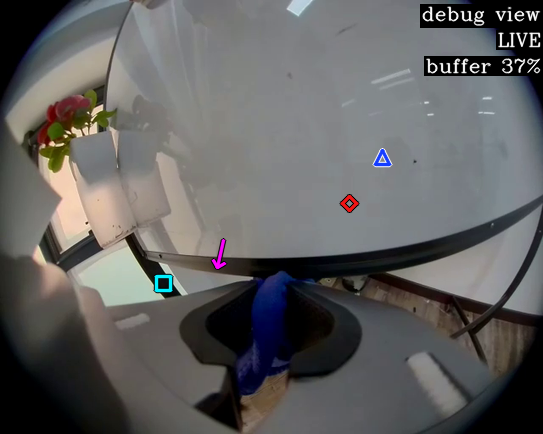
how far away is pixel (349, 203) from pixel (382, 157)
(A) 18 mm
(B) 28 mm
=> (B)
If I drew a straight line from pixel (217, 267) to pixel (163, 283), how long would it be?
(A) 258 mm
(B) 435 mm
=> (A)
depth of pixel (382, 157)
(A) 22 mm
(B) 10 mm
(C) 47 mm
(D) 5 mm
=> (C)
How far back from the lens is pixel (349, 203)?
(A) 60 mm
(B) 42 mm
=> (A)
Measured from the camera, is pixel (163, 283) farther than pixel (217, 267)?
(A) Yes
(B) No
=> (A)
